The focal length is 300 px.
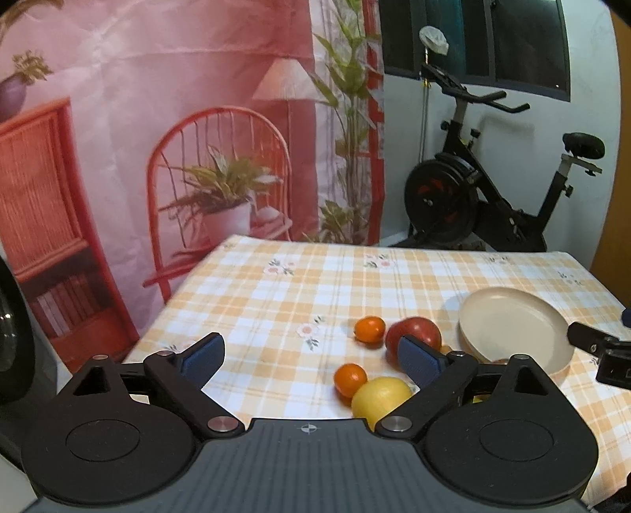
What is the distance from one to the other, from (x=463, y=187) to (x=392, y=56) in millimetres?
958

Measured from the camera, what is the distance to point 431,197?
1.437m

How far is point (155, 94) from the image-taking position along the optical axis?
0.460 metres

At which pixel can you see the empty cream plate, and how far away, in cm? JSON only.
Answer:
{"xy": [513, 316], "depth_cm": 37.6}

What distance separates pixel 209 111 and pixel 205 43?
167 mm

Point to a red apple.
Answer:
(414, 334)

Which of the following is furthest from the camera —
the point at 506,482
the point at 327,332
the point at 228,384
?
the point at 327,332

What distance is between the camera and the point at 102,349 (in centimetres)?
54.0

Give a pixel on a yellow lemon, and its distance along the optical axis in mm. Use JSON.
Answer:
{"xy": [381, 397], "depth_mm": 243}

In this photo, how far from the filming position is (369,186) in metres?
1.078

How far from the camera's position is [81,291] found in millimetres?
472

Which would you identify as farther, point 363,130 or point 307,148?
point 363,130

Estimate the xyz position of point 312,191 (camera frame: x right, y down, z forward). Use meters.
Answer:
(0.011, -0.232, 0.891)

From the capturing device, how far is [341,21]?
69.6 centimetres

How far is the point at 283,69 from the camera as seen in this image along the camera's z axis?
0.644 meters

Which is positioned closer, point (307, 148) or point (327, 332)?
point (327, 332)

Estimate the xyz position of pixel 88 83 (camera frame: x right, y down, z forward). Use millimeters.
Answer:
(-409, -339, 347)

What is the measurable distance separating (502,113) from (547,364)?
1448 mm

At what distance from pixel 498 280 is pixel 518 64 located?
4.799 ft

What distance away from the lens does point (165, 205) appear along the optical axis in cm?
57.2
